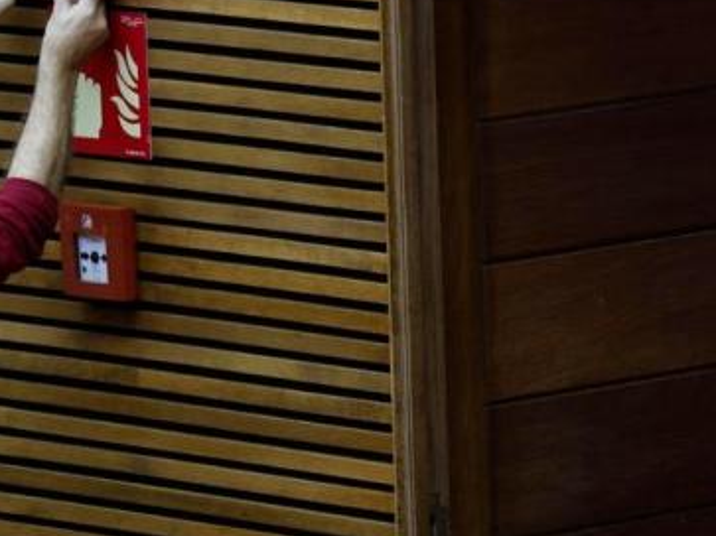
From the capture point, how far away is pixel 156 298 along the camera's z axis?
1210cm

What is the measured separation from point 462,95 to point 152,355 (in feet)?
2.73

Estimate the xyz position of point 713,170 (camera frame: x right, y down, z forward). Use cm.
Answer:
(72, -20, 1287)

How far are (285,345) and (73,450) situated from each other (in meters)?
0.82

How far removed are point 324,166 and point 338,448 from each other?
557mm

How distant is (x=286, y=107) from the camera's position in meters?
11.6

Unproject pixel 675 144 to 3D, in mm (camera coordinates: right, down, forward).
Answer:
(642, -249, 12735)

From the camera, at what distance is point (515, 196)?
479 inches

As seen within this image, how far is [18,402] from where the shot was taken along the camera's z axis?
12574 millimetres

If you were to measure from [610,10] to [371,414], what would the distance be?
1.20 metres

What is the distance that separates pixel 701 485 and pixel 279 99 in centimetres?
180

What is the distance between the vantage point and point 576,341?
12.5m

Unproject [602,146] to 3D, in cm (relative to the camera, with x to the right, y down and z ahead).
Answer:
(49, -24, 1251)

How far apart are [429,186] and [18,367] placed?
1.28m

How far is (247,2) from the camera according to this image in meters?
11.6

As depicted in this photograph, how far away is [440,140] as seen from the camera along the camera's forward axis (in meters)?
11.7

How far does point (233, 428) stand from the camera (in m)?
12.0

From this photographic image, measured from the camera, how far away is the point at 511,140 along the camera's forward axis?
12.1 metres
